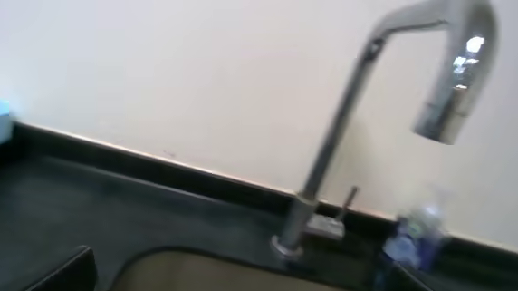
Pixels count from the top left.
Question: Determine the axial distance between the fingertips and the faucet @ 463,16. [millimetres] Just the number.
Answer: 168

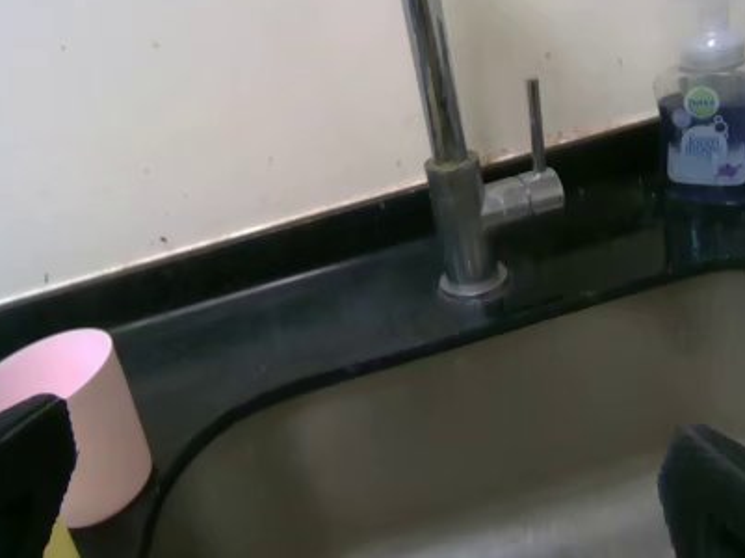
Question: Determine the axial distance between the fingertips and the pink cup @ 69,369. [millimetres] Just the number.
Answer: 193

